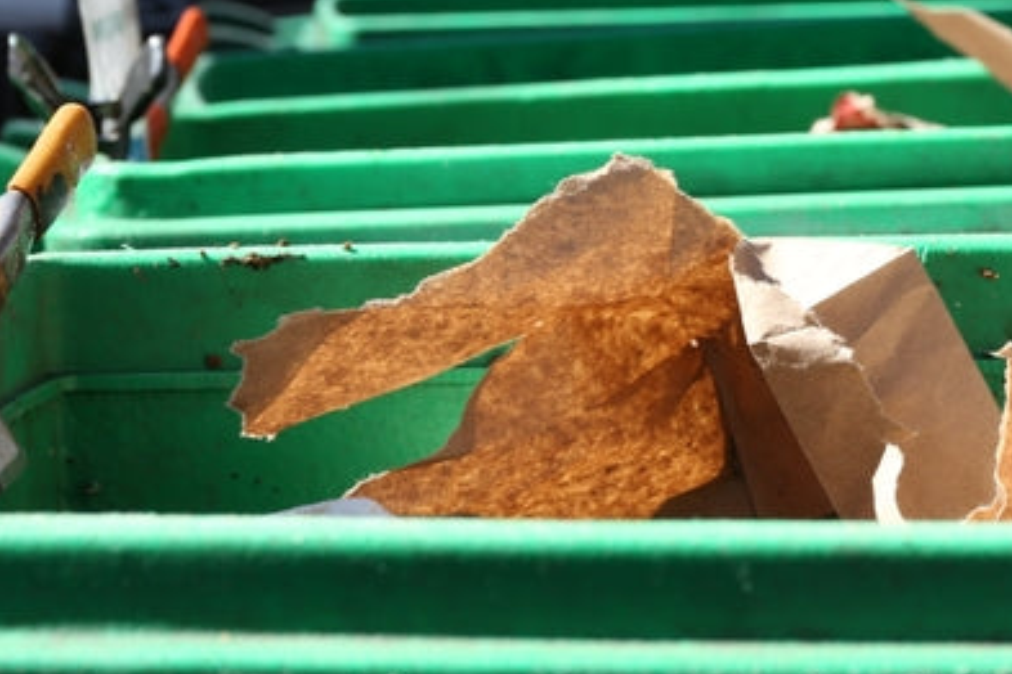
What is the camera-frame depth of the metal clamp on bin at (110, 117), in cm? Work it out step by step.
Edge pixels: (6, 71), (209, 39)
True size across the view ≈ 21.2 cm
Size in the image = sqrt((209 - 6)^2 + (71 - 39)^2) = 206 px
Focal length ≈ 3010 px
Depth = focal length * true size / size in the image = 3010 * 21.2 / 206 = 309.8 cm
